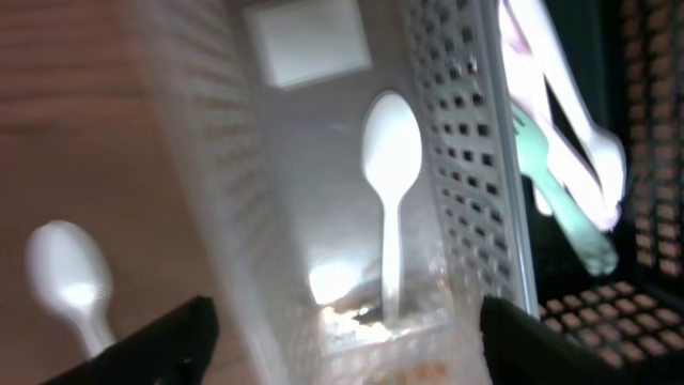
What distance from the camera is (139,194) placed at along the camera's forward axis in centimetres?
22.2

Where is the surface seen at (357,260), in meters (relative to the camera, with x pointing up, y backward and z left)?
(-0.046, -0.240, -0.009)

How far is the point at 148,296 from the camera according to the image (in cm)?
23.6

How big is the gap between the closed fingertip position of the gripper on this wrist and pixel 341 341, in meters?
0.174

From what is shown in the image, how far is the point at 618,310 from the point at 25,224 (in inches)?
15.04

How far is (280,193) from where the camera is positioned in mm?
227

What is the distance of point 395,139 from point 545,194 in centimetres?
10.1

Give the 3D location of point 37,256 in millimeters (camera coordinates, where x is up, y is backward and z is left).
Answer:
(-41, -225, 201)

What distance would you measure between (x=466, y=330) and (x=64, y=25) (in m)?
0.320

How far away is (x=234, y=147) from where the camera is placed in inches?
8.63

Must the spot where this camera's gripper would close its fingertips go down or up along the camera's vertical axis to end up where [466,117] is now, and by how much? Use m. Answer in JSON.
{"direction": "up", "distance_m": 0.069}

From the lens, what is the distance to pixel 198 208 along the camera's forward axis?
0.742ft

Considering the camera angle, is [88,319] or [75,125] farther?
[88,319]

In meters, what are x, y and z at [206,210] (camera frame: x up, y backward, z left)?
(-0.011, -0.227, 0.090)

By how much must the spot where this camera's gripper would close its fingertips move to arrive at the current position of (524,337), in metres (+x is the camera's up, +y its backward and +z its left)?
(0.004, 0.024, -0.038)

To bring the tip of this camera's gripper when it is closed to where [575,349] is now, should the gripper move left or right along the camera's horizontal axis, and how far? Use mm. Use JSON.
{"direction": "right", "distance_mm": 44}

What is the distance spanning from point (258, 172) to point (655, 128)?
0.232 metres

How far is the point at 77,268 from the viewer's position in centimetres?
22.4

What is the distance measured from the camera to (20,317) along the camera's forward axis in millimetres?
233

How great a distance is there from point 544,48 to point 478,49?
95mm

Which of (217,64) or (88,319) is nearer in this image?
(217,64)

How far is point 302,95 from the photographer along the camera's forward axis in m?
0.215

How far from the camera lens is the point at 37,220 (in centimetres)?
22.1

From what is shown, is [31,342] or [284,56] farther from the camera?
[31,342]

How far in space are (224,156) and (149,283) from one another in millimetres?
103
